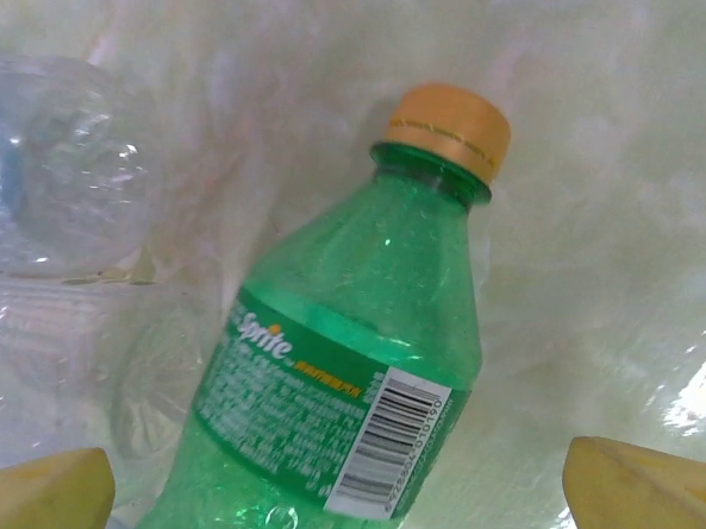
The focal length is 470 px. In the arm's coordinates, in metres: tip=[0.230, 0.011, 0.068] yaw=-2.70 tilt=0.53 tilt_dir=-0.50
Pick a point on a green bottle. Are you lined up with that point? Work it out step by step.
Green bottle: at (337, 380)
Where the gripper would land: (337, 467)
Error right in the picture ≈ 0.001 m
Error up in the picture ≈ 0.018 m
Picture right, in the arm's axes = (cos(yaw), sin(yaw)) = (cos(-2.70), sin(-2.70)) = (-0.904, -0.427)
Picture up, in the arm's axes = (-sin(yaw), cos(yaw)) = (0.427, -0.904)
Move = error right × picture right + error up × picture up = 0.001 × (-0.904, -0.427) + 0.018 × (0.427, -0.904) = (0.007, -0.017) m
Goal = tip + move = (0.230, 0.011) + (0.007, -0.017) = (0.237, -0.006) m
Distance to move = √(0.007² + (-0.017)²) = 0.018 m
Lined up (within 0.02 m)? 0.018 < 0.02, so yes
